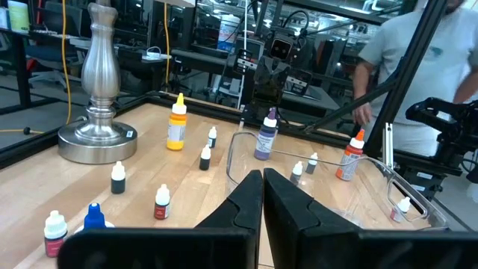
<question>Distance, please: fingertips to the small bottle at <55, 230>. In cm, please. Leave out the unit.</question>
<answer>24.9</answer>
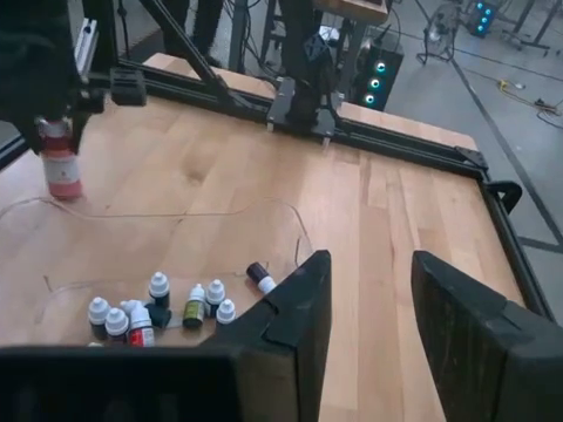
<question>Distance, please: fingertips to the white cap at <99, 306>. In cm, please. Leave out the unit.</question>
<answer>31.5</answer>
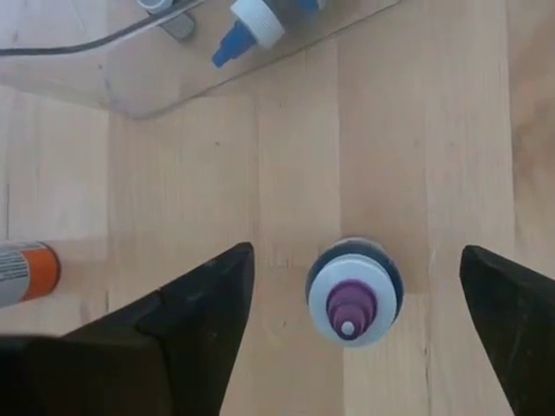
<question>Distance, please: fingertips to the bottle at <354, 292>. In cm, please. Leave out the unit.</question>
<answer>0.7</answer>
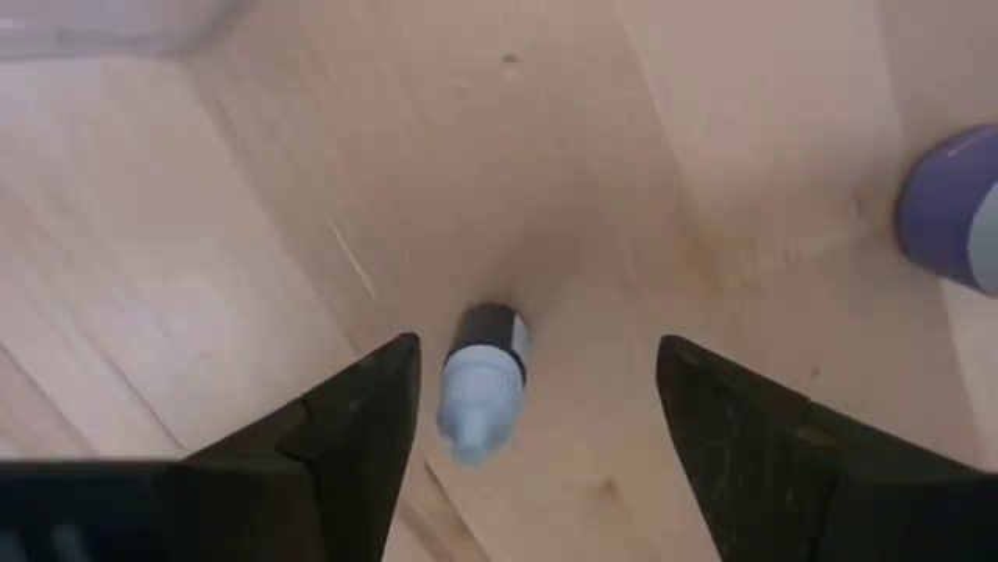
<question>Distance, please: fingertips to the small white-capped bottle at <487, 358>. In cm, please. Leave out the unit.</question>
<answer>1.6</answer>
